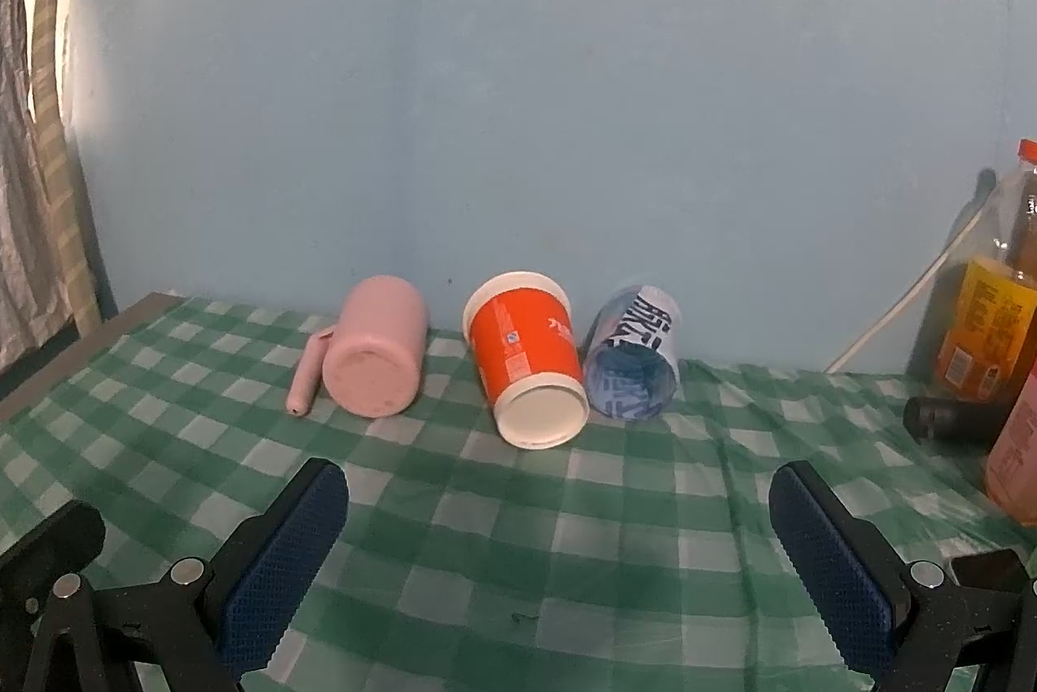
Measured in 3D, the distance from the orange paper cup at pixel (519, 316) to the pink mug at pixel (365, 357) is 10.9 cm.
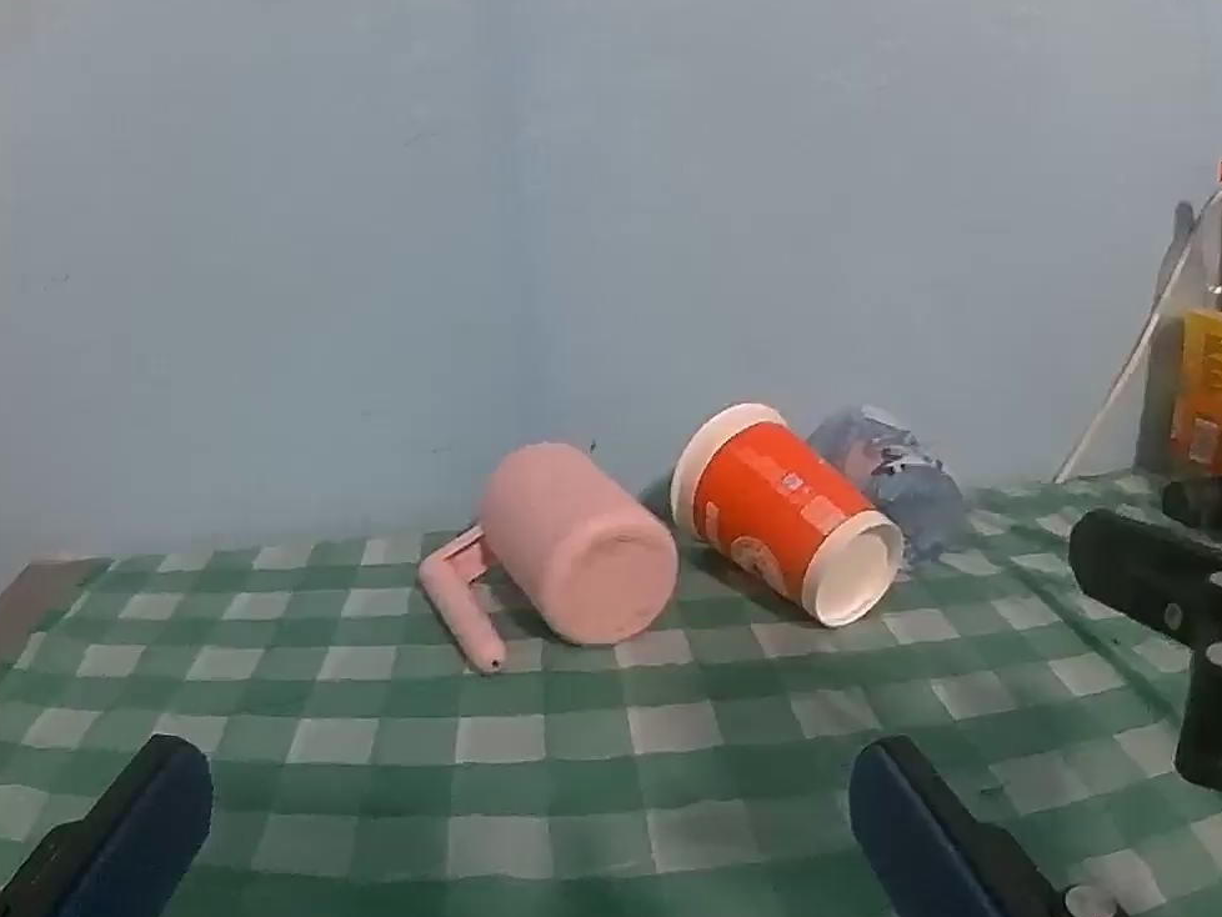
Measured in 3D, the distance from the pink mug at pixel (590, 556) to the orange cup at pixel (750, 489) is 9.8 cm.
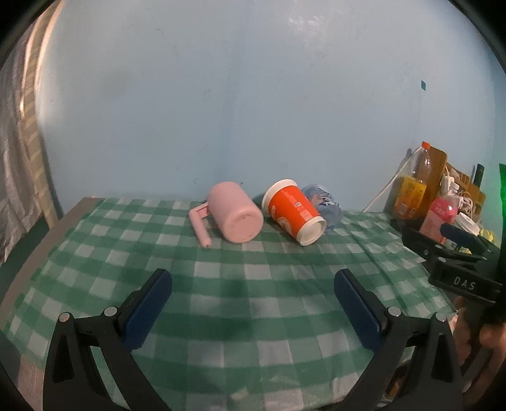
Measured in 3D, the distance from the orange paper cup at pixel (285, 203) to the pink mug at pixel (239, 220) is 9.6 cm.
